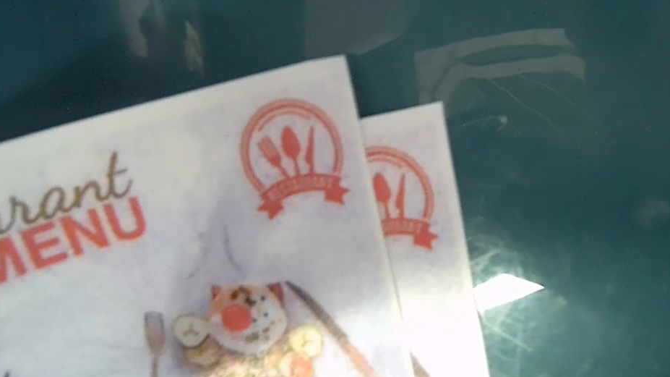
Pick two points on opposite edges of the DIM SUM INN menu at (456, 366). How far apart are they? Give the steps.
Actual size ≈ 1.5 cm
Opposite edges: (416, 375), (486, 361)
Size in pixels = √((486 − 416)² + (375 − 361)²) = 71 px
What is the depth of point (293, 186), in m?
0.10
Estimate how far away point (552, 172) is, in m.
0.09
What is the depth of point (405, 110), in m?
0.09
